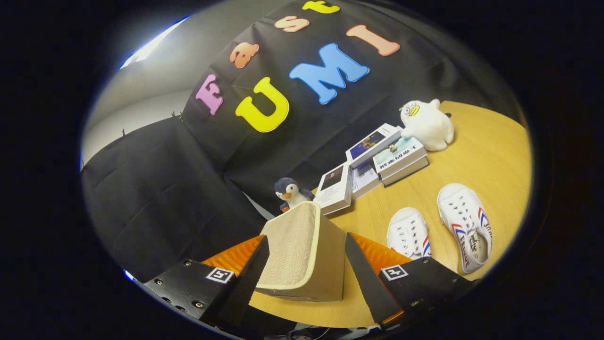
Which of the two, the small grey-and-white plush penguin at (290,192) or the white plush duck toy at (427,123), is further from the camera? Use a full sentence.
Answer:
Looking at the small grey-and-white plush penguin at (290,192) and the white plush duck toy at (427,123), the one further back is the small grey-and-white plush penguin.
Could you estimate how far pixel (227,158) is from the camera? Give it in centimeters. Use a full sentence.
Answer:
The distance from the camera to pixel (227,158) is 110.9 centimeters.
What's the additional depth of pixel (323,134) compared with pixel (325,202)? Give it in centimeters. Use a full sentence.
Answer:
The range offset of pixel (323,134) beyond pixel (325,202) is 29.7 centimeters.
